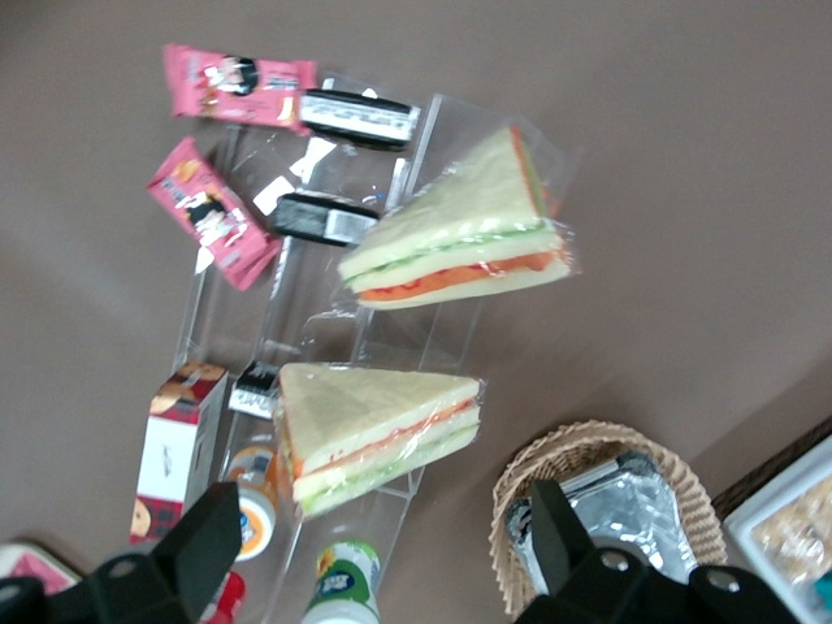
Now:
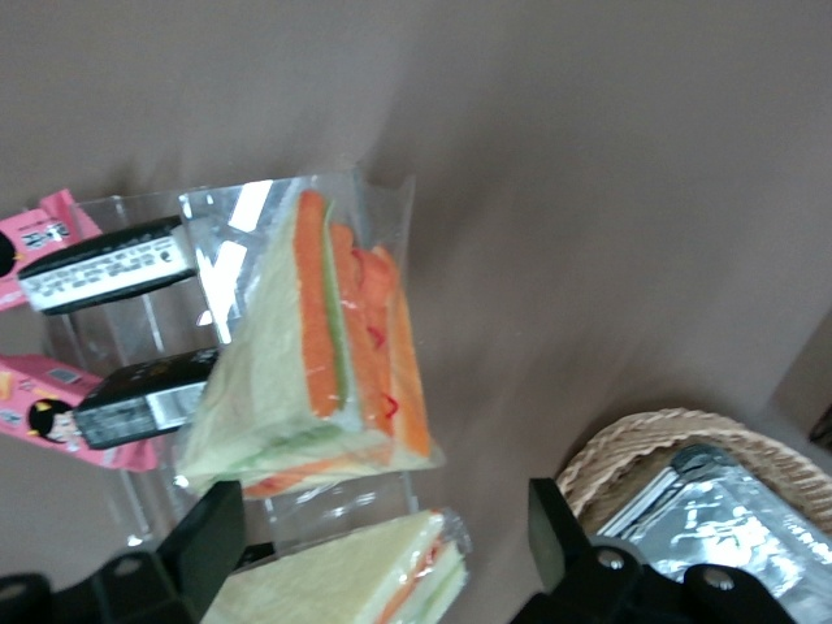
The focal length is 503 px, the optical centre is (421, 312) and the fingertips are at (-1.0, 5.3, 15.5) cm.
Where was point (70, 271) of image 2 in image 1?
[337, 105]
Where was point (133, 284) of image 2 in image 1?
[369, 132]
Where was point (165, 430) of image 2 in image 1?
[326, 240]
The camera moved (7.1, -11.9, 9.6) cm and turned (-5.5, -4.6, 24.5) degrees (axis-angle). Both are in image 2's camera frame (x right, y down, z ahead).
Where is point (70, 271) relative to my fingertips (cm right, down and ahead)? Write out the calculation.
Match in image 1: (337, 105)
Lens distortion: small
With the camera's turn undone = (337, 105) rotated by (5.5, 4.6, -24.5) degrees = (284, 99)
Shift in x = 284 - 70 = 214 px
Pixels from centre = 284 - 421 = -137 px
Depth = (focal length × move right - pixels from centre × move ahead) / shift = (503 × 7.1 - (-137) × 9.6) / 214 = (3571.3 - (-1315.2)) / 214 = 4886.5 / 214 = 22.8 cm
Right of the camera ≈ -16.1 cm
Down from the camera ≈ -1.9 cm
From the fingertips = (right, down, depth) - fingertips = (-16.1, -1.9, 22.8) - (-1.0, 5.3, 15.5) = (-15.1, -7.2, 7.3) cm
Would the fingertips close on that exact spot? no
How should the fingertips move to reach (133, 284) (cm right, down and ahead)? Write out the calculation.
Match in image 1: (369, 132)
Lens distortion: small
With the camera's turn undone = (369, 132) rotated by (5.5, 4.6, -24.5) degrees = (325, 110)
Shift in x = 325 - 133 = 192 px
Pixels from centre = 325 - 421 = -96 px
Depth = (focal length × move right - pixels from centre × move ahead) / shift = (503 × 7.1 - (-96) × 9.6) / 192 = (3571.3 - (-921.6)) / 192 = 4492.9 / 192 = 23.4 cm
Right of the camera ≈ -13.6 cm
Down from the camera ≈ -1.3 cm
From the fingertips = (right, down, depth) - fingertips = (-13.6, -1.3, 23.4) - (-1.0, 5.3, 15.5) = (-12.6, -6.6, 7.9) cm
Would the fingertips close on that exact spot? no
